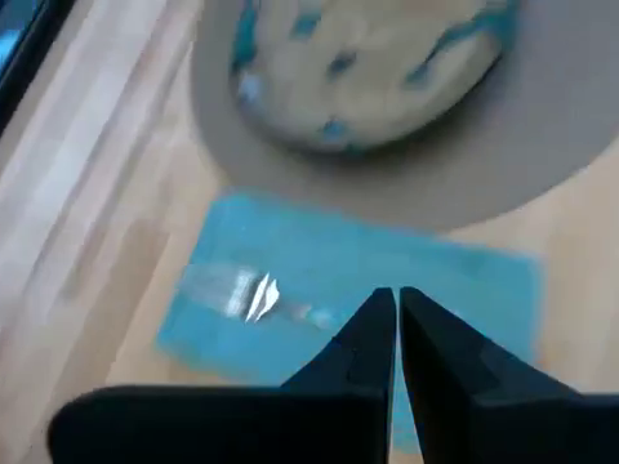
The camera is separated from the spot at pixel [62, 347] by 35.1 centimeters.
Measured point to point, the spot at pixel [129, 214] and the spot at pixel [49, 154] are 13.7 centimeters apart.
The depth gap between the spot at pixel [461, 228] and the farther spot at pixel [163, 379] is 4.3 centimeters.
